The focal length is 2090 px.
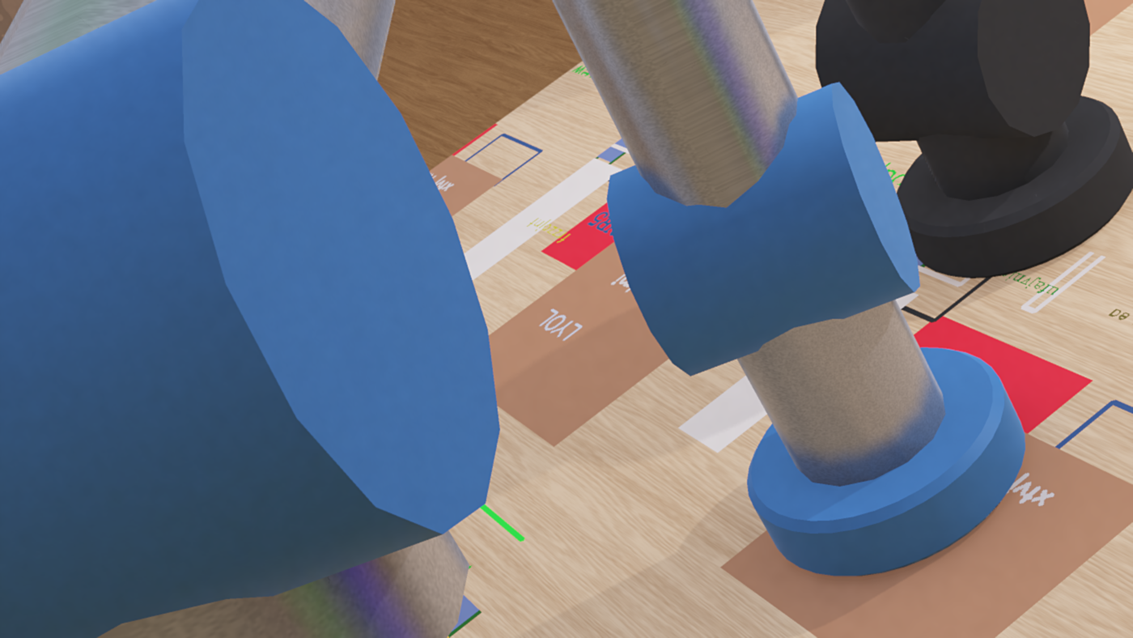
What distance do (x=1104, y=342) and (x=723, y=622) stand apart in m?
0.23

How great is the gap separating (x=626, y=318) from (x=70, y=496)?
95.2 cm

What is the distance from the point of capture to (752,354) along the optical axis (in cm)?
93.0

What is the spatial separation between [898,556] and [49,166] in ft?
2.22

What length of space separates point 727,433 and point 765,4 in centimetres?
53.5

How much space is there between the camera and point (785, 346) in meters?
0.92

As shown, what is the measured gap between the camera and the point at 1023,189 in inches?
42.93

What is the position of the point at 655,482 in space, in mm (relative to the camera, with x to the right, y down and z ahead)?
(47, 86, 1100)

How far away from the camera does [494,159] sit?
61.26 inches

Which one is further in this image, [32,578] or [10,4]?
[10,4]

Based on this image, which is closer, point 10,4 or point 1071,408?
point 1071,408

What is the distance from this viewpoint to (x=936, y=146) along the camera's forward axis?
109.7 cm

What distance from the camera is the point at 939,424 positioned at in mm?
958

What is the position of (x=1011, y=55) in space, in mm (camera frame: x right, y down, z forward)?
(222, -132, 1042)

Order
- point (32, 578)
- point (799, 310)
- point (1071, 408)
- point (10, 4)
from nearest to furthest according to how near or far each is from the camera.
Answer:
point (32, 578)
point (799, 310)
point (1071, 408)
point (10, 4)

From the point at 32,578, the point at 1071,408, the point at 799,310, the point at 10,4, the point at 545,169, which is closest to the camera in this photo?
the point at 32,578

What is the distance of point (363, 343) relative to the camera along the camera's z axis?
0.33 meters

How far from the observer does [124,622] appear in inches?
13.41

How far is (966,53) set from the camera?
3.375 ft

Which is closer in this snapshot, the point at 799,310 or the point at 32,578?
the point at 32,578

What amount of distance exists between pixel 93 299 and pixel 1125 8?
1.07 metres

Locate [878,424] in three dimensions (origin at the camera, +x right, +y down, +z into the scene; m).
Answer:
(0.140, 0.047, 0.937)

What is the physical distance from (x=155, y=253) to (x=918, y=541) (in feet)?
2.22
